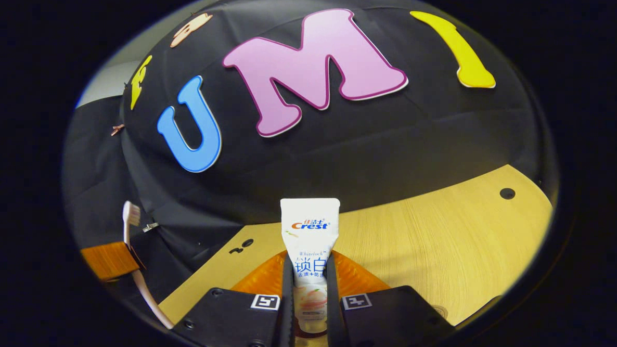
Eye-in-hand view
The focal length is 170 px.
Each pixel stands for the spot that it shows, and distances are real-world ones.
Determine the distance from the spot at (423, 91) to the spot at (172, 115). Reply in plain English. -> The spot at (172, 115) lies at a distance from the spot at (423, 91) of about 71.9 cm.
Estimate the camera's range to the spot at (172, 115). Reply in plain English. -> From the viewpoint of this photo, the spot at (172, 115) is 39.3 cm away.
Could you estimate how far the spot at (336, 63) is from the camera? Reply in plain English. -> The z-distance from the camera to the spot at (336, 63) is 27.0 cm.
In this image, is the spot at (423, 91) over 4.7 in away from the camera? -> yes
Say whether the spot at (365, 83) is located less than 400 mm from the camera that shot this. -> yes
